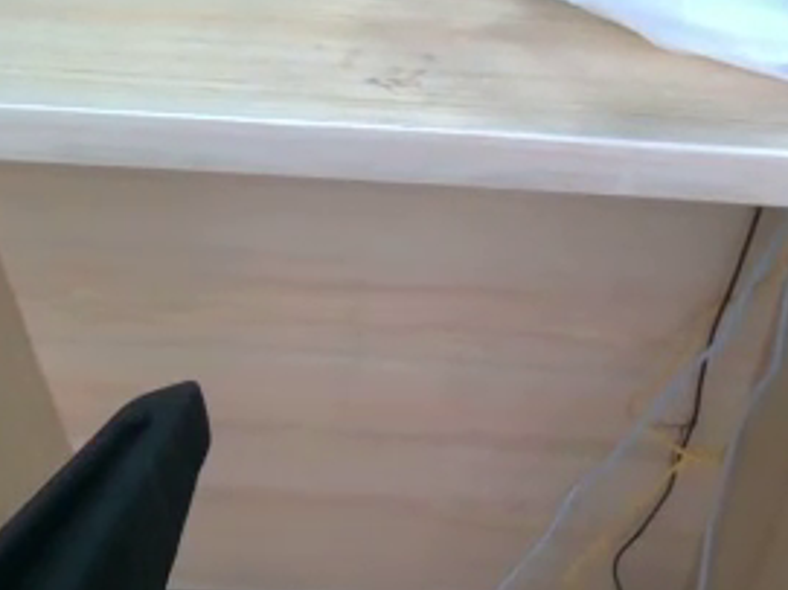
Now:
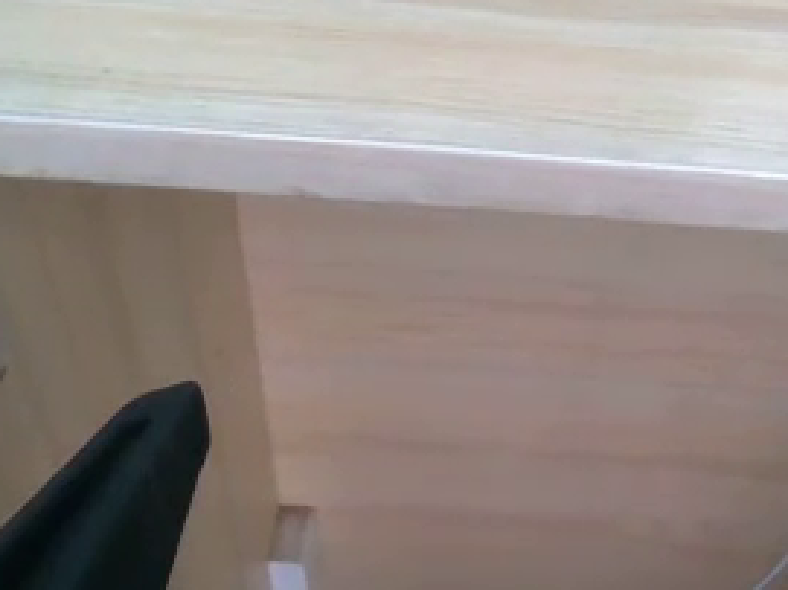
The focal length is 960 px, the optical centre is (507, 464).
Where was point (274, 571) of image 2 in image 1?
hidden
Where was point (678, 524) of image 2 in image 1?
[479, 502]
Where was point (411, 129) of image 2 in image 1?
out of view
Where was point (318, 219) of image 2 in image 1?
[48, 197]
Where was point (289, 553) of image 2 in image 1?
hidden
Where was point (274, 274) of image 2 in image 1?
[17, 252]
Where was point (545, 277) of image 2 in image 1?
[284, 252]
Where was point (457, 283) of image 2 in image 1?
[200, 259]
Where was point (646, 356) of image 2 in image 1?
[404, 331]
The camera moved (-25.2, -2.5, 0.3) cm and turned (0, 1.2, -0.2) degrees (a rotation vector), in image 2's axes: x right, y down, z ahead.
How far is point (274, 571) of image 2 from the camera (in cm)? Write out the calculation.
In image 1: hidden, so can't triangulate
Estimated depth ≈ 103.2 cm
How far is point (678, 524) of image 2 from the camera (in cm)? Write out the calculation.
In image 1: (479, 502)
Lens distortion: small
Corrected for the turn = (479, 502) rotated by (0, -1.2, 0.2) degrees = (459, 502)
Shift in x = 459 - 678 = -219 px
Pixels from centre = 459 - 507 = -48 px
Depth = (focal length * move right - pixels from centre * move ahead) / shift = (960 * (-25.2) - (-48) * 0.3) / (-219) = (-24192 - (-14.4)) / (-219) = -24177.6 / (-219) = 110.4 cm
